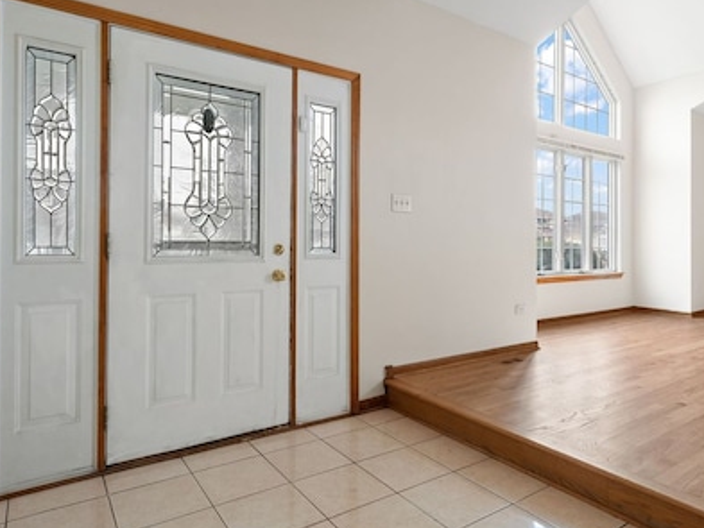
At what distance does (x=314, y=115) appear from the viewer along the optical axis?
2890mm

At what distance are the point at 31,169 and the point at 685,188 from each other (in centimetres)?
671

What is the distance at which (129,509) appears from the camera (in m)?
2.06

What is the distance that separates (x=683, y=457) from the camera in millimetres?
2028

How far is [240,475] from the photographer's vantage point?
2323 mm

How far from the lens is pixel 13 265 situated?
2133 millimetres

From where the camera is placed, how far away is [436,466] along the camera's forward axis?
7.76 ft

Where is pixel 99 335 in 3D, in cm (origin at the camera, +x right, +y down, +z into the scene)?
(-117, 33, 231)

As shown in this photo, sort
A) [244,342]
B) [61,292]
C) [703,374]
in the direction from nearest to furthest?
1. [61,292]
2. [244,342]
3. [703,374]

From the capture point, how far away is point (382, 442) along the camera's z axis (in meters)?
2.65

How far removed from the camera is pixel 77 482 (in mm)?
2281

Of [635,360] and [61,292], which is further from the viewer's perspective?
[635,360]

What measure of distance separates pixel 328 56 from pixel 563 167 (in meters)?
3.87

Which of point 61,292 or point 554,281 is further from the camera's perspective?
point 554,281

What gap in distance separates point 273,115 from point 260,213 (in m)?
0.56

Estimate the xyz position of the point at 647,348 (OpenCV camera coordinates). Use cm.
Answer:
(266, 75, 416)

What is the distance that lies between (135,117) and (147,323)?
1.01m

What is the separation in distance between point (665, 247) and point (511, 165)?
11.7ft

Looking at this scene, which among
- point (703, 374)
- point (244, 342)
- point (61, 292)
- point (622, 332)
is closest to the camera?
point (61, 292)

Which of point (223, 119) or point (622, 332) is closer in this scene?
point (223, 119)

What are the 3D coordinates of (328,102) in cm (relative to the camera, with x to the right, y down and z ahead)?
(-13, -100, 292)

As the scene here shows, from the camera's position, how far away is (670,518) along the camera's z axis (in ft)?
5.60

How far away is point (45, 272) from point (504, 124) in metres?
3.28
